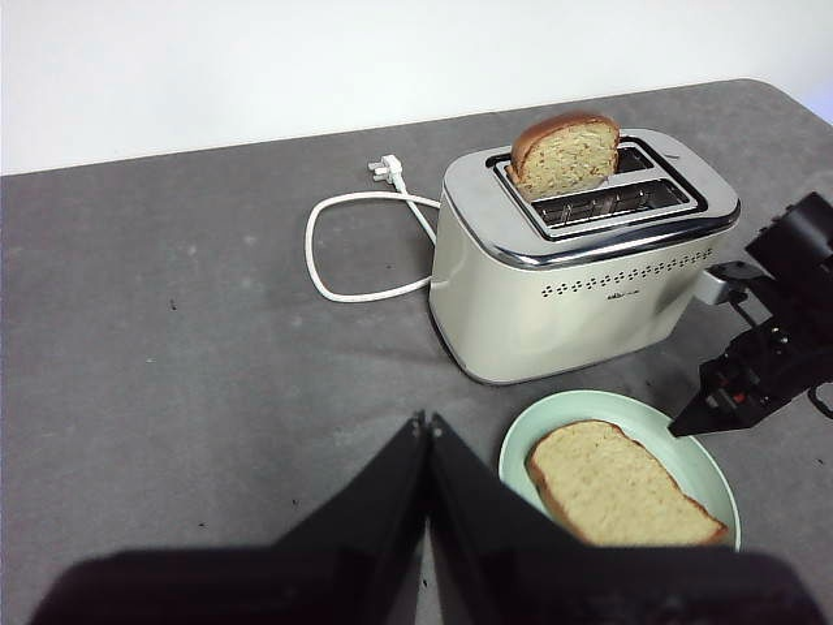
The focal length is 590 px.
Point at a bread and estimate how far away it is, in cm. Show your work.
Pixel: (565, 155)
Endpoints: (556, 116), (571, 192)
Size in the image = sqrt((571 - 556)^2 + (192 - 116)^2) = 77 px
Physical size ≈ 6.6 cm
Distance from the camera = focal length * physical size / size in the image = 590 * 6.6 / 77 = 50.6 cm
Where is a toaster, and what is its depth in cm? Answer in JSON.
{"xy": [551, 285], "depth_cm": 46.6}
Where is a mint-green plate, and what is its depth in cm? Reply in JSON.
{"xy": [683, 456], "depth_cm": 52.1}
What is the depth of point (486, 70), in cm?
89.2
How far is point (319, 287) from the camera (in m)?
0.65
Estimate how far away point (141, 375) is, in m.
0.56
